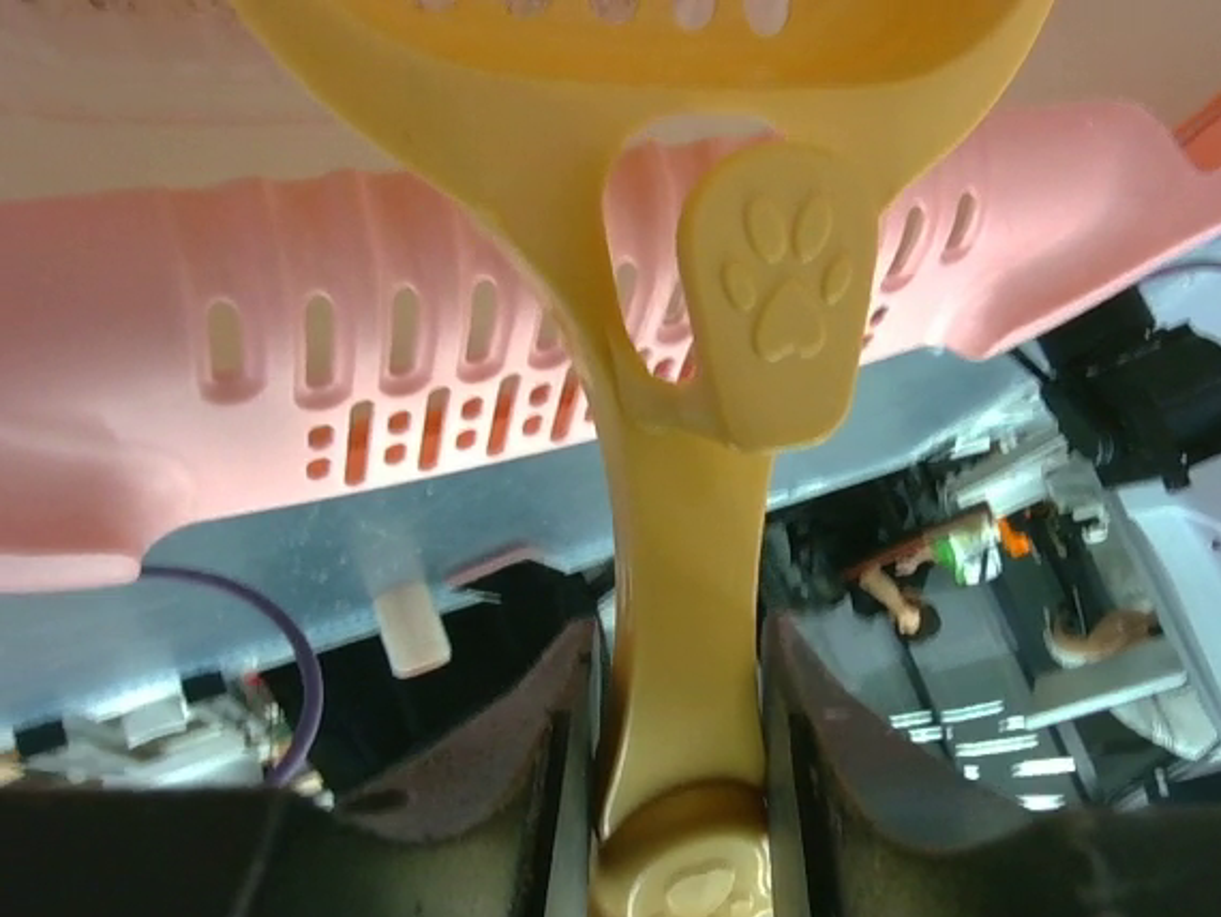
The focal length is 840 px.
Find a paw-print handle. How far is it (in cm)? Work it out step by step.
Pixel: (778, 223)
Edge pixels: (722, 441), (803, 145)
Size in the image = √((803 - 722)² + (441 - 145)²) = 307 px
Real size ≈ 3.1 cm
Distance = focal length · real size / size in the image = 840 · 3.1 / 307 = 8.5 cm
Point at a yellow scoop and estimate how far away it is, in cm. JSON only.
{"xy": [513, 101], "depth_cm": 8.1}
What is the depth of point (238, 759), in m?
0.875
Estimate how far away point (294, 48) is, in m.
0.076
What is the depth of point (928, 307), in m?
0.186
